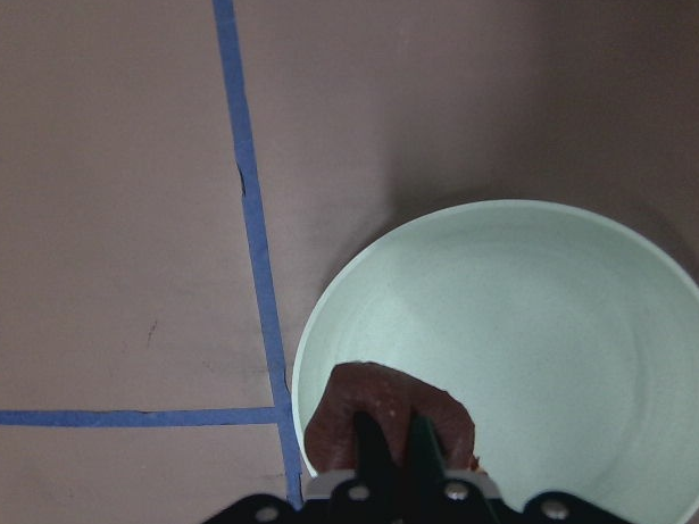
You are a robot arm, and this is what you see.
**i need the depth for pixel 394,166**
Relative to the camera, pixel 394,166 sits at a depth of 25.0 cm.

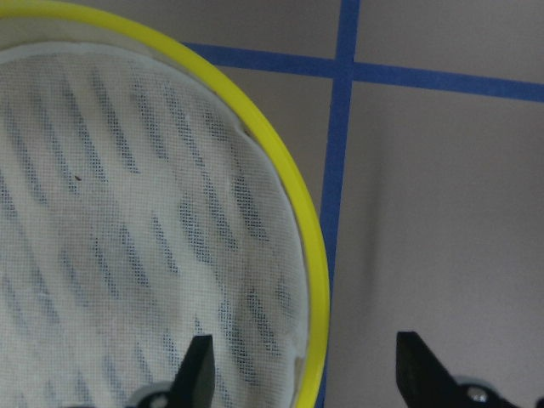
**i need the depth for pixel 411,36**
Relative to the camera, pixel 411,36 sits at a depth of 20.3 cm.

